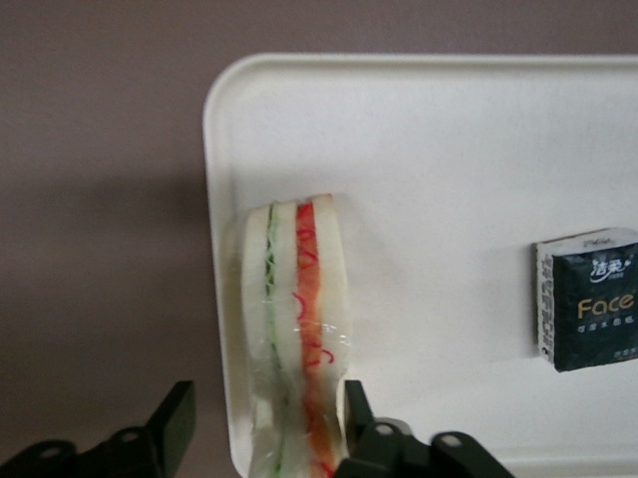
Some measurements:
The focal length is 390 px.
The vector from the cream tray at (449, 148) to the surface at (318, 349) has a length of 0.13 m.
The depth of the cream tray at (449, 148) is 0.21 m.
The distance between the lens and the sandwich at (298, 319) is 0.16 m.
